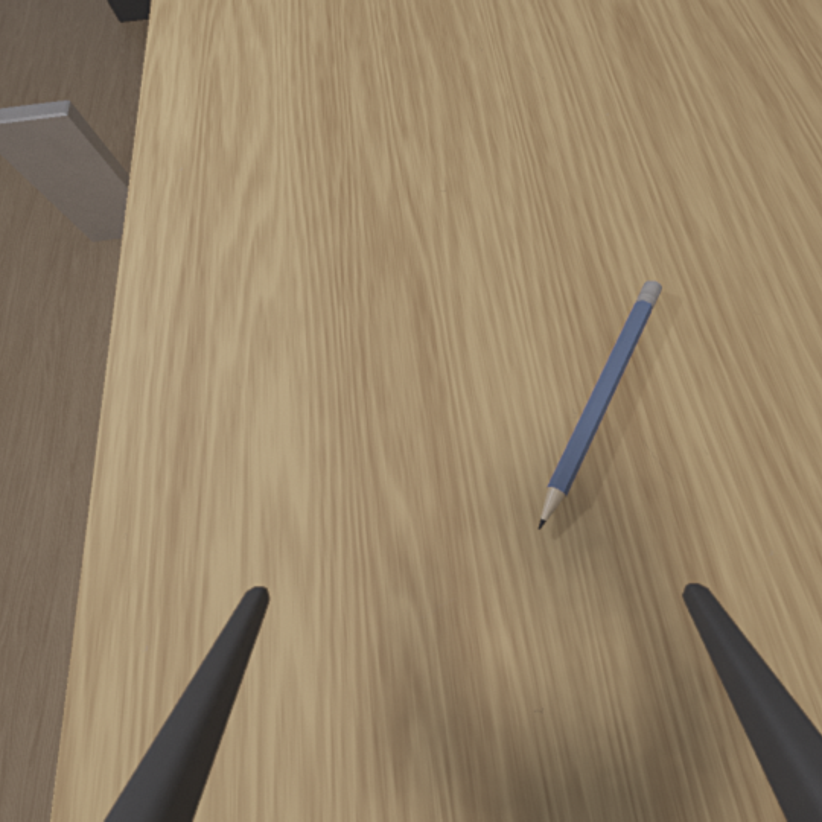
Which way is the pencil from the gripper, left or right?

Right.

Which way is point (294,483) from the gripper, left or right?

Left.

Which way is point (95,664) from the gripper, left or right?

Left.

